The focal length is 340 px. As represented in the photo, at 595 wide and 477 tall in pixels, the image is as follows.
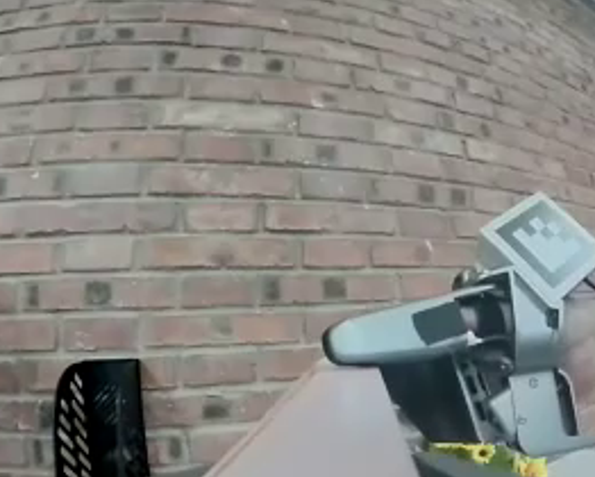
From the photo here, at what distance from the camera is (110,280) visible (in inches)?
18.52

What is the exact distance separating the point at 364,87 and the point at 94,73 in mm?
495

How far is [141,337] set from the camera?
46.1 centimetres

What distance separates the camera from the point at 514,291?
169 millimetres

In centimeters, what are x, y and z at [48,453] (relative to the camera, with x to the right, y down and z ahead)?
(-37.5, 30.1, 38.4)

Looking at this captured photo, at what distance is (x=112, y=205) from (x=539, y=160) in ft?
3.049

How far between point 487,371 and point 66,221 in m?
0.563

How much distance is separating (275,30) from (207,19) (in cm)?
13.2

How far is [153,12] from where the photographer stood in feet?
1.955

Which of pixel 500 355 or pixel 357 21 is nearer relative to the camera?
pixel 500 355

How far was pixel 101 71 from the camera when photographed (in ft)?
1.786

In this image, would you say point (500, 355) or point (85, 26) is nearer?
point (500, 355)

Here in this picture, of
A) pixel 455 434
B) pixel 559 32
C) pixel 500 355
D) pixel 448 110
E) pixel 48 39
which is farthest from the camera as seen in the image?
pixel 559 32

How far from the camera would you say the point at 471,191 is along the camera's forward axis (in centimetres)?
66.4

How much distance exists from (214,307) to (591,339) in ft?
1.493

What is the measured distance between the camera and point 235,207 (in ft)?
1.772

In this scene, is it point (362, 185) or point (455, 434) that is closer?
point (455, 434)

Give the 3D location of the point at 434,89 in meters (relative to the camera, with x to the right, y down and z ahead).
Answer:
(0.295, -0.334, 0.708)

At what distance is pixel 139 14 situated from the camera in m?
0.588

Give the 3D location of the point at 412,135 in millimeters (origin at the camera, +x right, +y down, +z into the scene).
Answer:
(224, -210, 660)

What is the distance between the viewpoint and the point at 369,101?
65.3cm

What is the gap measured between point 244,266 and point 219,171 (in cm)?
16.0

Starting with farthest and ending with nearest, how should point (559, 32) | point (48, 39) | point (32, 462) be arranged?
point (559, 32) → point (48, 39) → point (32, 462)
